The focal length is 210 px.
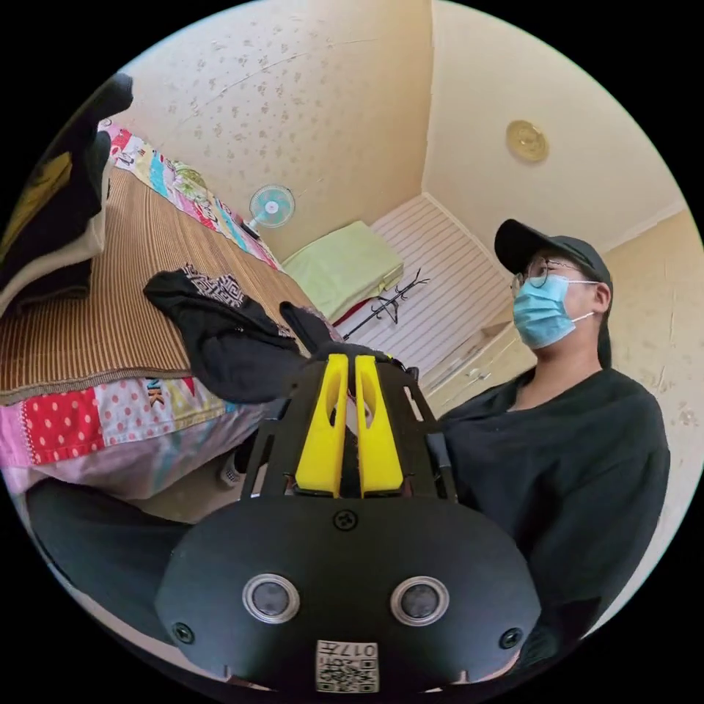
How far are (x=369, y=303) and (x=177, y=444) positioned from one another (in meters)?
3.090

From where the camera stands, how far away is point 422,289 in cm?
310.5

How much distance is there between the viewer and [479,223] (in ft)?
8.250

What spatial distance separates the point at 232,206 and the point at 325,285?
1551mm

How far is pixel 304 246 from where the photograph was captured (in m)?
2.698

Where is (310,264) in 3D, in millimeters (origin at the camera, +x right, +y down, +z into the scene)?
(-639, -1337, 2702)

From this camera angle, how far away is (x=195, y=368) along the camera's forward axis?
13.70 inches

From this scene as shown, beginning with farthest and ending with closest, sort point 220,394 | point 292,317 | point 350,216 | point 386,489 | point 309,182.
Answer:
point 350,216, point 309,182, point 292,317, point 220,394, point 386,489

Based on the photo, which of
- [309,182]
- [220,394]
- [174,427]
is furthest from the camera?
[309,182]

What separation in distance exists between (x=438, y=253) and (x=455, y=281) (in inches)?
21.78

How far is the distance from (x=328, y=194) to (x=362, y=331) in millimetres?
2031

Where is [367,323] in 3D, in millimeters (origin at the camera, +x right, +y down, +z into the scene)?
(173, -581, 3256)

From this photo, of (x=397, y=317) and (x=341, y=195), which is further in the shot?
(x=397, y=317)

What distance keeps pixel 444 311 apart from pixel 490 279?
1.062 m

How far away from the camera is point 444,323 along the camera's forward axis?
3.112 metres

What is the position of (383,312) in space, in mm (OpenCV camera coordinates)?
(416, -721, 3128)

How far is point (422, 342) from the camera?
318.7 centimetres

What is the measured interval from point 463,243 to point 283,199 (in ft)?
9.681

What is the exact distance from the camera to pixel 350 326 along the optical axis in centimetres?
331.2

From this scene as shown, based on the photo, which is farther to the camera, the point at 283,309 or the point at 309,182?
the point at 309,182

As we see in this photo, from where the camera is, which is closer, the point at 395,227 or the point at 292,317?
the point at 292,317

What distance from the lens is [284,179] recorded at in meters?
1.536

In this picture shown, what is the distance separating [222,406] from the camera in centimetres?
39.5
